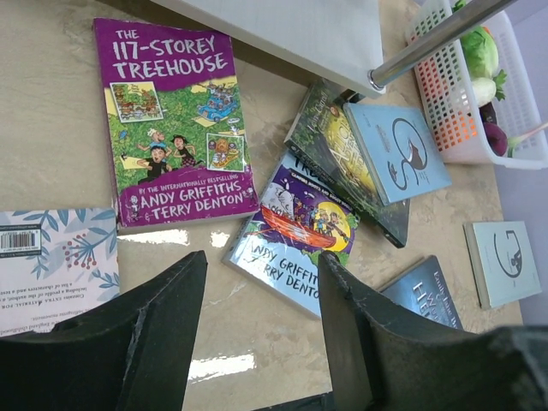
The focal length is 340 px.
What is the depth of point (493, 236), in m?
0.619
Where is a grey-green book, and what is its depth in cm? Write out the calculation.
Pixel: (505, 261)
Endpoints: (494, 222), (511, 302)
Size in pixels = √((511 - 494)² + (302 - 222)²) = 82 px
Physical size ≈ 14.7 cm
Distance = focal length · physical size / size in pixels = 340 · 14.7 / 82 = 61.0 cm
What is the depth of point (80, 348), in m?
0.054
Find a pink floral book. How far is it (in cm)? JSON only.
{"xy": [55, 265], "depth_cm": 23.9}
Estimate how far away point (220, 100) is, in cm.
34.0
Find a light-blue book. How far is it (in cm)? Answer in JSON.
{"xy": [395, 152], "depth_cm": 48.1}
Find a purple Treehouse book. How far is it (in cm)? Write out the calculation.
Pixel: (171, 121)
Endpoints: (107, 125), (241, 107)
Size in pixels = √((241 - 107)² + (125 - 107)²) = 135 px
Physical size ≈ 12.7 cm
Distance = focal length · physical size / size in pixels = 340 · 12.7 / 135 = 32.0 cm
